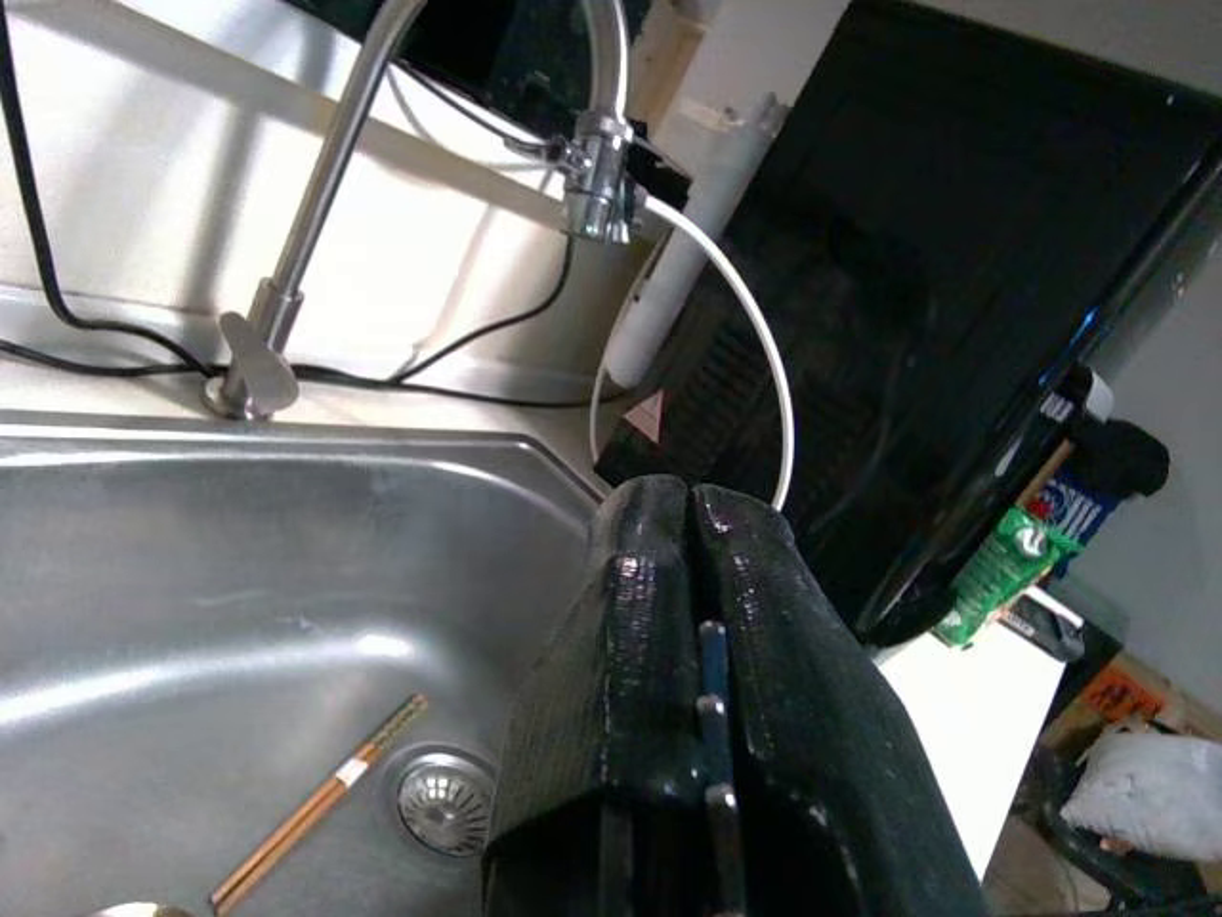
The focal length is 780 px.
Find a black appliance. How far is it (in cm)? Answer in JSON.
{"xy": [1083, 163], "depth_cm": 49.5}
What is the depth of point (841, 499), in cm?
60.5
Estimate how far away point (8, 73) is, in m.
0.315
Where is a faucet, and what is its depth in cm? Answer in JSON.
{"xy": [256, 386], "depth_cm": 47.4}
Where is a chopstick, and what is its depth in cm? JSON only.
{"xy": [363, 759], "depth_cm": 56.7}
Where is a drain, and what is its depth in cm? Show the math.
Pixel: (447, 788)
Endpoints: (437, 851), (450, 752)
Apparent size = sqrt((450 - 437)^2 + (851 - 752)^2) = 100 px
Actual size: about 7.7 cm
Depth = focal length * actual size / apparent size = 780 * 7.7 / 100 = 60.1 cm
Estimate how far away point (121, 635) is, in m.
0.489
